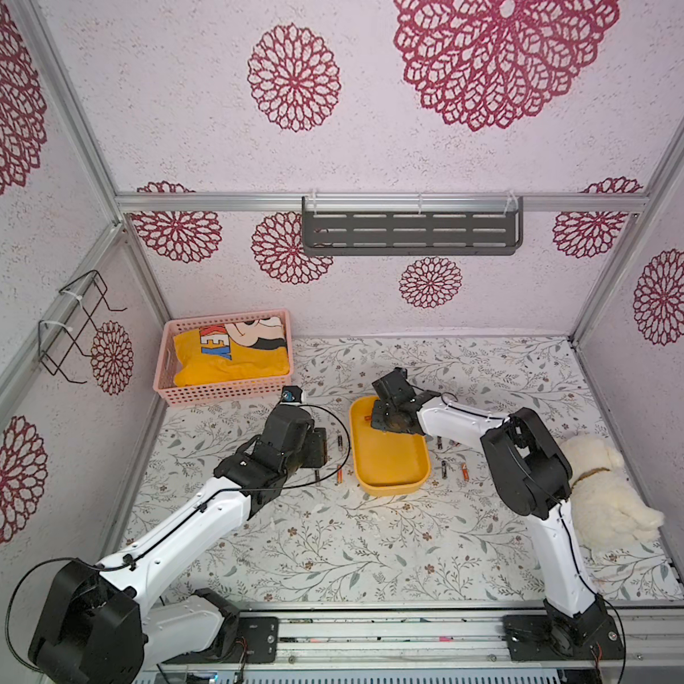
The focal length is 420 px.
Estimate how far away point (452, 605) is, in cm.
80.0
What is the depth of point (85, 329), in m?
0.81
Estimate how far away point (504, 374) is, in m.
1.16
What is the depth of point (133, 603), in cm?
40.6
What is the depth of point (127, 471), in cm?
102.4
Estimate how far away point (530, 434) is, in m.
0.60
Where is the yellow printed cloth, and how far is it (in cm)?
(255, 345), 113.2 cm
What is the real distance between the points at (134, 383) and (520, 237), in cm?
98.2
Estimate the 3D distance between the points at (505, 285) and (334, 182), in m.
0.54
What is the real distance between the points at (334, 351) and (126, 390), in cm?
53.9
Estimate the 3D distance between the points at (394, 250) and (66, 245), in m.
0.66
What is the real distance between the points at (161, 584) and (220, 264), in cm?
83.1
